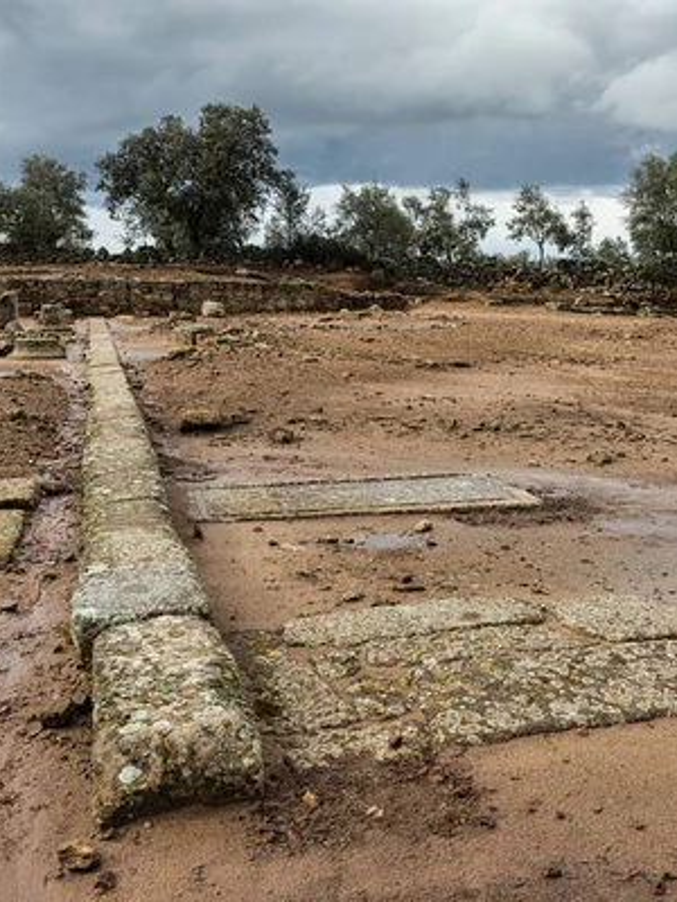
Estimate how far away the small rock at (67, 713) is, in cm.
351.6
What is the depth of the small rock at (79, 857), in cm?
271.3
